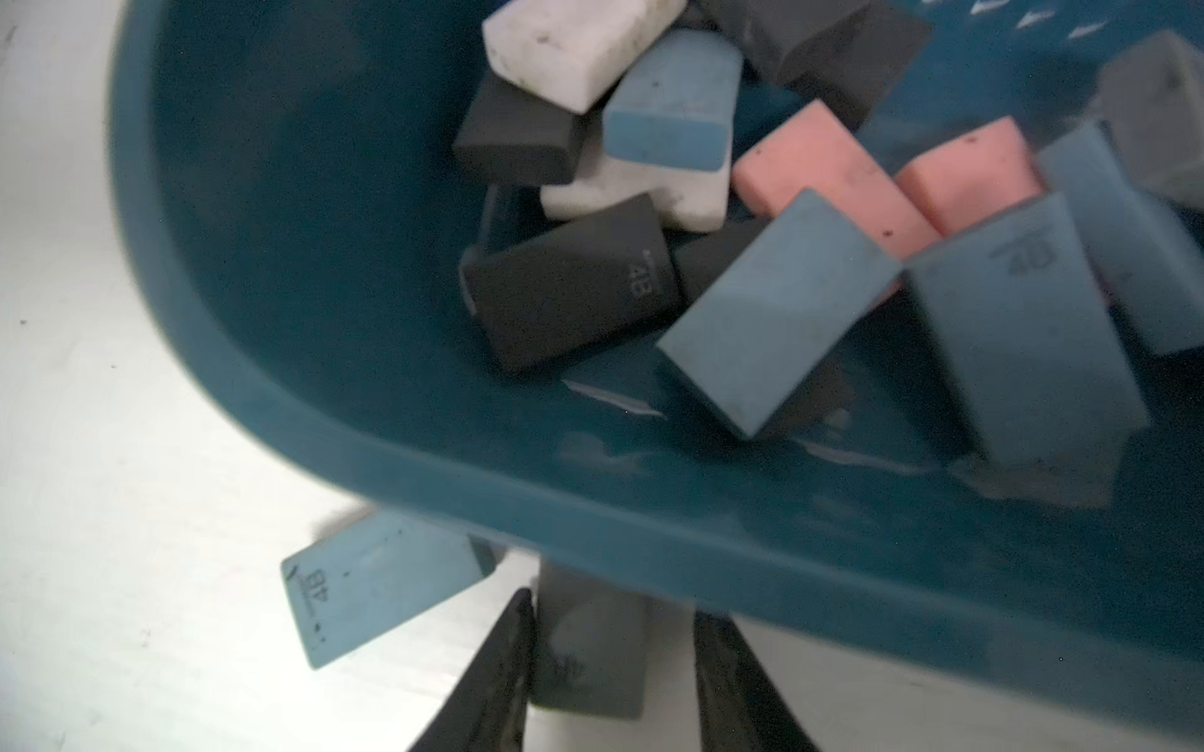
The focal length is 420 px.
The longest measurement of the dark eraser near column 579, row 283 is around 0.043 meters.
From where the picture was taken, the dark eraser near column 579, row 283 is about 0.091 meters away.
